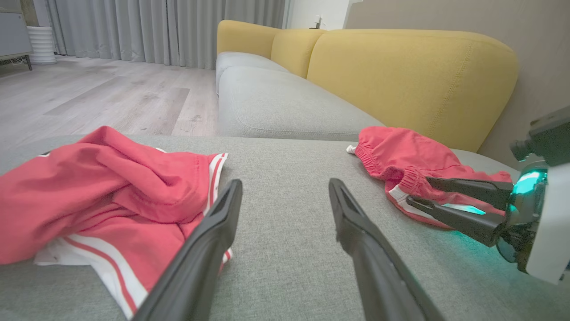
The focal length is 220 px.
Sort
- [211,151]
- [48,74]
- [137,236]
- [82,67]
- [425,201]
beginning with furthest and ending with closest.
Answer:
[82,67] > [48,74] > [211,151] > [425,201] > [137,236]

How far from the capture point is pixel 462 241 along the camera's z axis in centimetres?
23.6

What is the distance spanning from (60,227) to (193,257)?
0.131 metres

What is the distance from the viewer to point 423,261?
0.205 m

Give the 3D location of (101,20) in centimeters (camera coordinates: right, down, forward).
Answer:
(-235.9, -192.0, 262.4)

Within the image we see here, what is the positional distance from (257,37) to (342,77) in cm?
178.4

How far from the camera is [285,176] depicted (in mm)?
290

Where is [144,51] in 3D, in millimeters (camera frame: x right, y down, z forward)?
(-1949, -1640, 2927)

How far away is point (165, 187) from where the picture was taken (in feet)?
0.586

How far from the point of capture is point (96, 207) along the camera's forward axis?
0.154 meters

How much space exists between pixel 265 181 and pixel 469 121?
757 mm

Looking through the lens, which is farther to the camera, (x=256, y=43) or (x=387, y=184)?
(x=256, y=43)

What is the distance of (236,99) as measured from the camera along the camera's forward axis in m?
0.753

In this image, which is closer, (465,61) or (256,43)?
(465,61)

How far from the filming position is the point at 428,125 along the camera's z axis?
68.8cm

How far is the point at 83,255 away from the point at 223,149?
0.222m

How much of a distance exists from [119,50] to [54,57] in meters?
0.811

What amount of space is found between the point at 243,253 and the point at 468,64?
0.787 meters

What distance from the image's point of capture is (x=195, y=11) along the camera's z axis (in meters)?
2.869

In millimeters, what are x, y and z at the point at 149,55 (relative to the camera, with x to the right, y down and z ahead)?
(-1906, -1617, 2971)

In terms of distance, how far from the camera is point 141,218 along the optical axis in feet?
0.564

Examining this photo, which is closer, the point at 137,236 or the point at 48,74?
the point at 137,236

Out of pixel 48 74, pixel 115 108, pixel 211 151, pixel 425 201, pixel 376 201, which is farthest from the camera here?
pixel 48 74
